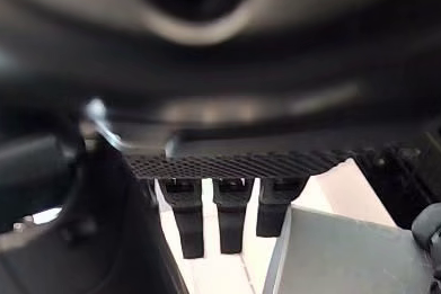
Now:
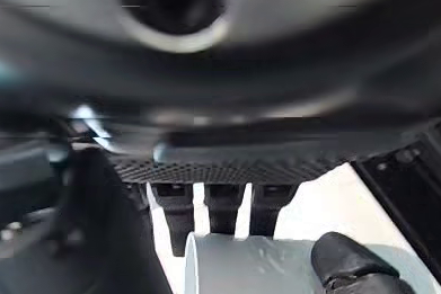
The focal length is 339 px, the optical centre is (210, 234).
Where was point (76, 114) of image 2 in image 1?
moved
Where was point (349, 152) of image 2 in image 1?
on the gripper
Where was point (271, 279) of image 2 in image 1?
hidden
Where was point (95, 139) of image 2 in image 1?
moved
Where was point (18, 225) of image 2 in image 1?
moved
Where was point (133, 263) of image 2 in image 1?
on the gripper
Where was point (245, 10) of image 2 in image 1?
moved
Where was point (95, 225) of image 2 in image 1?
on the gripper
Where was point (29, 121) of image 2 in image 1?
on the gripper
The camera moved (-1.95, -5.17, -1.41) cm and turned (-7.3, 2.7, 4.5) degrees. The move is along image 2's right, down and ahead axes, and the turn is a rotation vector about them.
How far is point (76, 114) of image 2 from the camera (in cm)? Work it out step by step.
Match in image 1: it moved, so can't triangulate
Depth by eye ≈ 5.3 cm
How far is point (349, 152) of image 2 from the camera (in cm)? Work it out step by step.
Match in image 1: it moves with the camera, so can't triangulate
Depth by eye ≈ 6.5 cm
